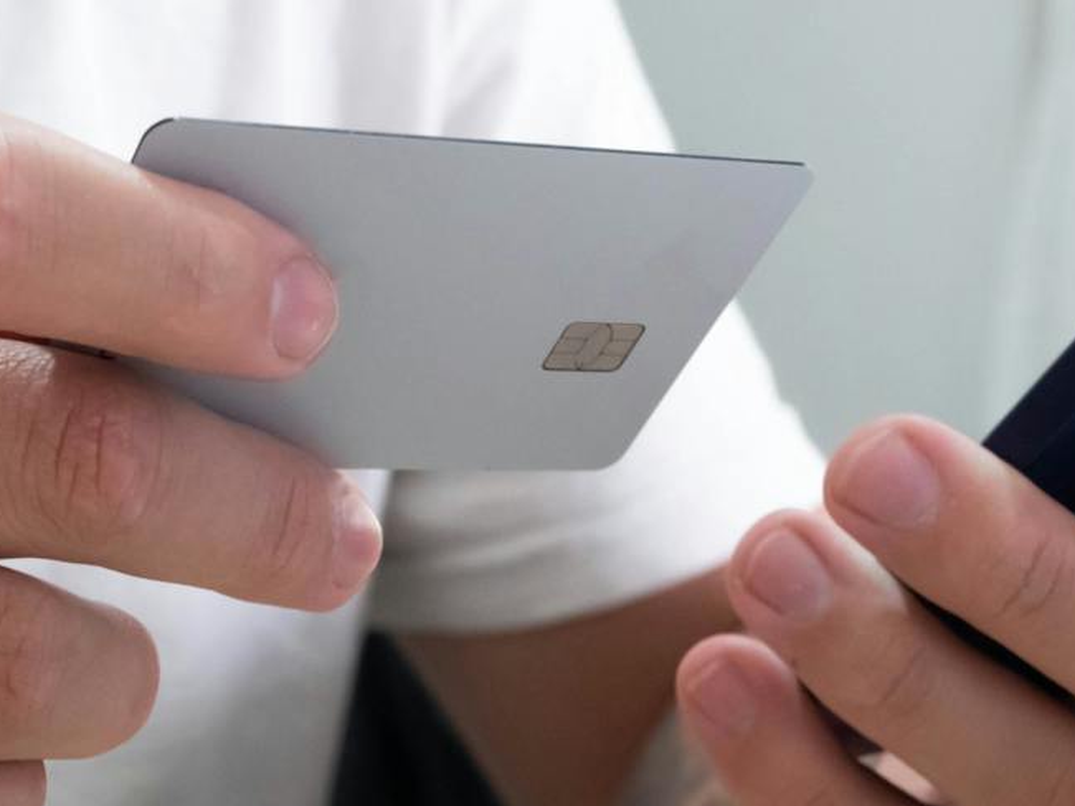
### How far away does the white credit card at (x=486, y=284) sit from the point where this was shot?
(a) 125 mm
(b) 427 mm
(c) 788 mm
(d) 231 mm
(b)

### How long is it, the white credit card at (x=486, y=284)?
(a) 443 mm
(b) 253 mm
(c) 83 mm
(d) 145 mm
(c)

